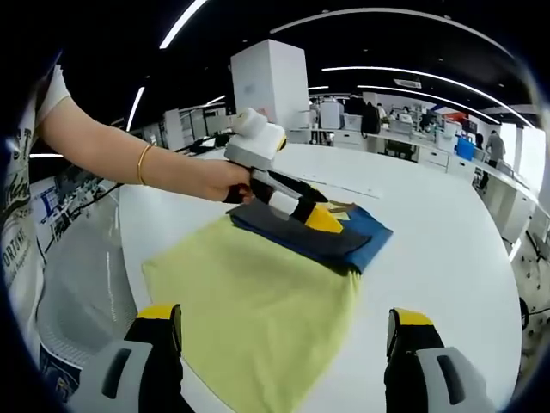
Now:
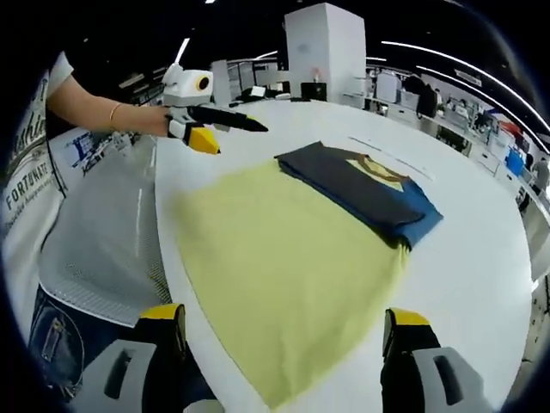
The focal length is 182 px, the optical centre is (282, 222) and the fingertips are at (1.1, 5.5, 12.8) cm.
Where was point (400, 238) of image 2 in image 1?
[349, 266]
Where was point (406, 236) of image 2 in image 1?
[355, 263]
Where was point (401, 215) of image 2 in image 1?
[349, 243]
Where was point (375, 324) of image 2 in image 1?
[339, 350]
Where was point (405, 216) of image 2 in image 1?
[352, 243]
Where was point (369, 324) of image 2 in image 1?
[334, 351]
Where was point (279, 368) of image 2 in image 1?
[261, 398]
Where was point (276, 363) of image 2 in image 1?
[256, 394]
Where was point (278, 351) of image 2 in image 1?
[255, 385]
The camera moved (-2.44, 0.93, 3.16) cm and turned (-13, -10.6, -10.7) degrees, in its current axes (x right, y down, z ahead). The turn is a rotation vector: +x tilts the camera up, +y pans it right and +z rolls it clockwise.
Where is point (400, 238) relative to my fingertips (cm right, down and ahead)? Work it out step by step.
Match in image 1: (349, 266)
Lens distortion: too large to triangulate
Depth by eye ≈ 20.9 cm
Right of the camera ≈ 16.2 cm
Down from the camera ≈ 2.2 cm
From the fingertips = (right, down, depth) - fingertips = (16.2, 2.2, 20.9) - (1.1, 5.5, 12.8) = (15.1, -3.3, 8.1) cm
If I closed now, would that point be between the fingertips? no
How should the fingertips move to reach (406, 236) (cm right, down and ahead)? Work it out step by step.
Match in image 1: (355, 263)
Lens distortion: too large to triangulate
Depth by eye ≈ 19.9 cm
Right of the camera ≈ 16.5 cm
Down from the camera ≈ 1.8 cm
From the fingertips = (right, down, depth) - fingertips = (16.5, 1.8, 19.9) - (1.1, 5.5, 12.8) = (15.4, -3.7, 7.1) cm
If I closed now, would that point be between the fingertips? no
